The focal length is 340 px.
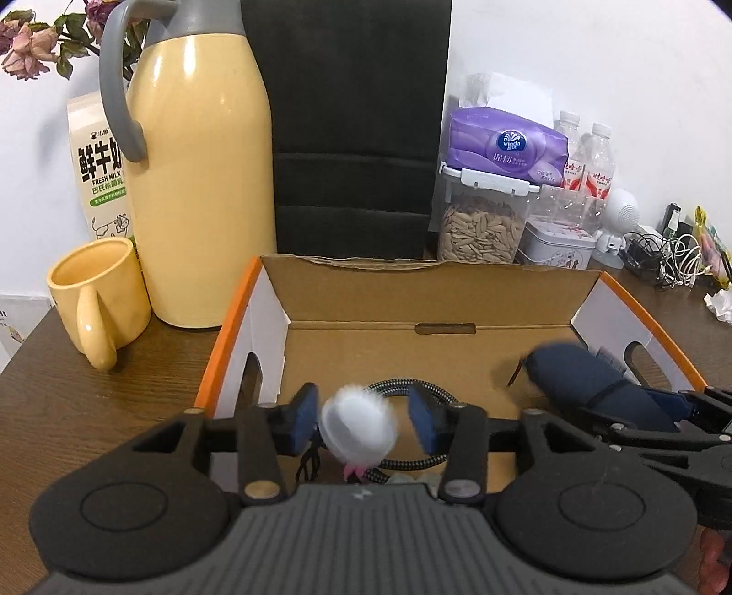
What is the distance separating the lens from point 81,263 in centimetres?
25.2

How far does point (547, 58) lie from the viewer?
35.1 centimetres

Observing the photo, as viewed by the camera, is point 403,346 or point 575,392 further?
point 403,346

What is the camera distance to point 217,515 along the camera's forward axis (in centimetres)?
4.9

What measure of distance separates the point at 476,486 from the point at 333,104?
36.3 cm

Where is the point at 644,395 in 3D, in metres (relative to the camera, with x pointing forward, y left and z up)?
(0.150, -0.170, -0.054)

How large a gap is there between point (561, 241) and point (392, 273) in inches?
10.42

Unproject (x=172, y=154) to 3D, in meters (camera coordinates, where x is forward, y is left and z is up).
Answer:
(0.199, 0.136, 0.108)

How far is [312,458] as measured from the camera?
17.9cm

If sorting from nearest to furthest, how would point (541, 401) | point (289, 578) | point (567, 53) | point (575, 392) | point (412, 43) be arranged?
point (289, 578) < point (575, 392) < point (541, 401) < point (412, 43) < point (567, 53)

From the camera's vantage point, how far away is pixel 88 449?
6.62 inches

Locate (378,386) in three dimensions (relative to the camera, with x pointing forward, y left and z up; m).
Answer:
(0.232, -0.010, -0.056)

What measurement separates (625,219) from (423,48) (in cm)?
42.5

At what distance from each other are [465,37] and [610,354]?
1.412 ft

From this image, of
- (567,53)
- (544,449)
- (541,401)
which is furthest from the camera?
(567,53)

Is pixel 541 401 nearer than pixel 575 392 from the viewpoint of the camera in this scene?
No

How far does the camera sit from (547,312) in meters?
0.306

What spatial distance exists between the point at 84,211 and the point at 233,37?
250mm

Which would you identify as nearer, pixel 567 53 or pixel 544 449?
pixel 544 449

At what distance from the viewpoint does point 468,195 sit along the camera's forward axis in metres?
0.352

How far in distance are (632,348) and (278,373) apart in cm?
30.1

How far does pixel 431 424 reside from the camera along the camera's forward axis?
3.99 inches

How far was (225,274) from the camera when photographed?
0.878ft
